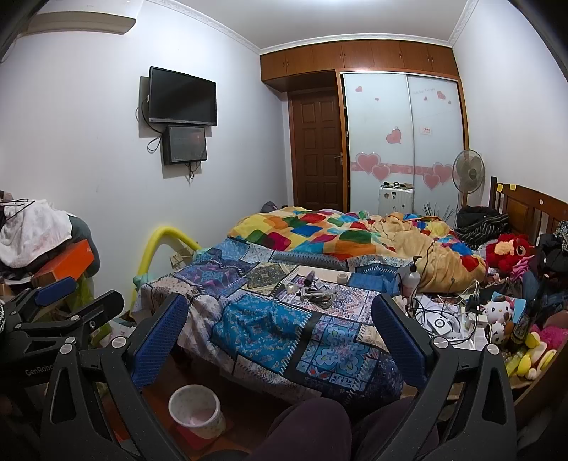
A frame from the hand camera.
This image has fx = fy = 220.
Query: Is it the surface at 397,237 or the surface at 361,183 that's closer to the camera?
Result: the surface at 397,237
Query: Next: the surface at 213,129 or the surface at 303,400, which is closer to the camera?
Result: the surface at 303,400
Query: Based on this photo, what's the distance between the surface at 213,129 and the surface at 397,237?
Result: 173.1 centimeters
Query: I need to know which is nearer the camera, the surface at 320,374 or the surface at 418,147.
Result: the surface at 320,374
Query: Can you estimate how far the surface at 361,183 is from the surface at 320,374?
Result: 227.3 centimeters
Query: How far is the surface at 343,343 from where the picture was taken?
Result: 50.1 centimeters
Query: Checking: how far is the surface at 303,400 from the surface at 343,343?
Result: 20.3 centimeters
